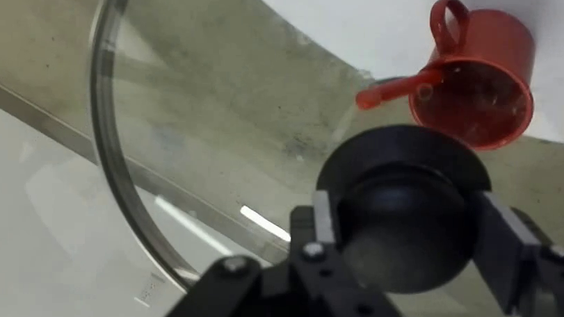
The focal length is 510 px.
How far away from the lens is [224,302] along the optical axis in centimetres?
10.4

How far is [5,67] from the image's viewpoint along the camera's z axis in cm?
245.4

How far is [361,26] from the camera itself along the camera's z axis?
0.484 meters

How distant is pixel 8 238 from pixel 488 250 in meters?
2.304

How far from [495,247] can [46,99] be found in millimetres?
2632

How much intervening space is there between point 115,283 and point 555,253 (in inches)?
85.50

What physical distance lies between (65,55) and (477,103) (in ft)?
6.876

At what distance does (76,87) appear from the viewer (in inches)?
91.06

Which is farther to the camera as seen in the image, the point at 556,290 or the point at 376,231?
the point at 376,231

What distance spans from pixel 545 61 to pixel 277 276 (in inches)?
15.60

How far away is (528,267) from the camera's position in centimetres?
12.8

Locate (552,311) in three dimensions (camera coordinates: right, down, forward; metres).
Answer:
(0.055, 0.031, 0.100)

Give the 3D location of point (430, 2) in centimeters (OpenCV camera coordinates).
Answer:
(12.9, -13.5, 43.7)

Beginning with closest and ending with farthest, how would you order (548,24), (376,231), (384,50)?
(376,231)
(548,24)
(384,50)

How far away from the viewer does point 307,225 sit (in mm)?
148

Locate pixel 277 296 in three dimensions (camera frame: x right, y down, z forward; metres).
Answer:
(-0.001, 0.031, 0.115)

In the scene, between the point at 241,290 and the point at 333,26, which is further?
the point at 333,26

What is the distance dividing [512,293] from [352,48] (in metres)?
0.400

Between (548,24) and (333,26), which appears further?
(333,26)

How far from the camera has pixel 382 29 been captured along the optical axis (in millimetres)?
477

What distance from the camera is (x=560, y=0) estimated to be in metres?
0.389

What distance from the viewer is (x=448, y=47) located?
389 mm

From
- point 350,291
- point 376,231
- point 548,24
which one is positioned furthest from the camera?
point 548,24
